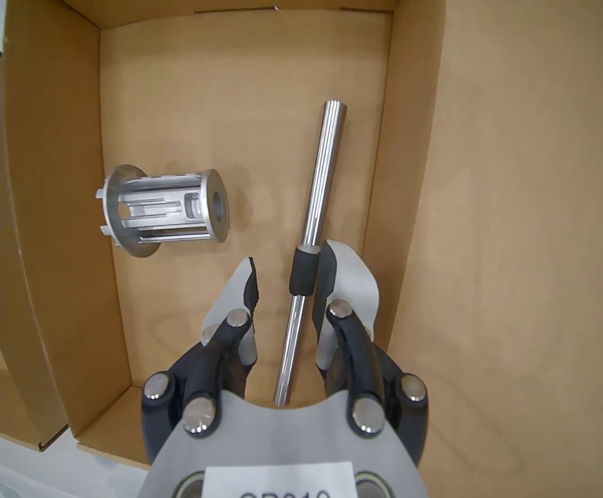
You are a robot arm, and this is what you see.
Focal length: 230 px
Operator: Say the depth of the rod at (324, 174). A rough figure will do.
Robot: 14cm
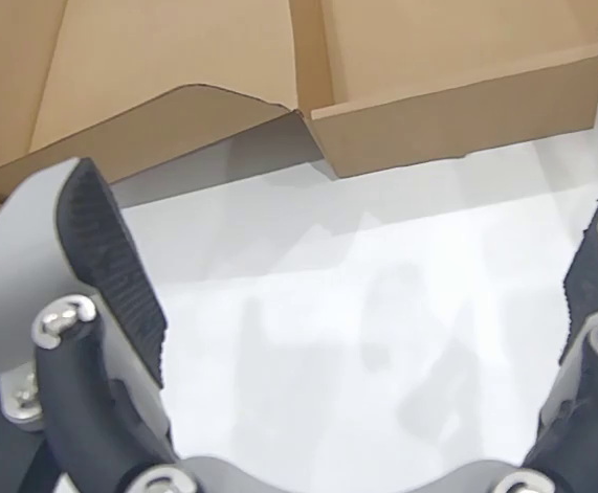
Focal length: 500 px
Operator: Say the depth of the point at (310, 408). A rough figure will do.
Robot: 25cm
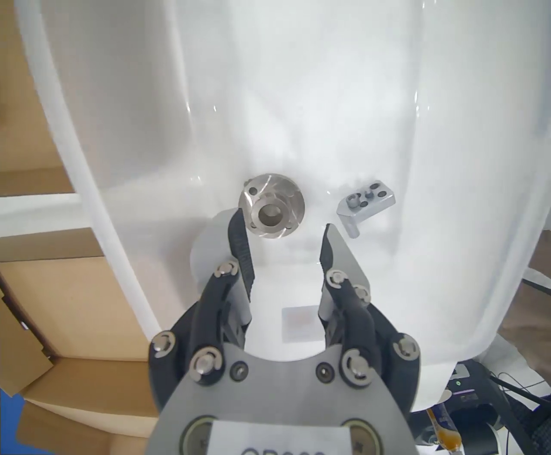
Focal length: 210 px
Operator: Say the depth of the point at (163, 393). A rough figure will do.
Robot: 6cm
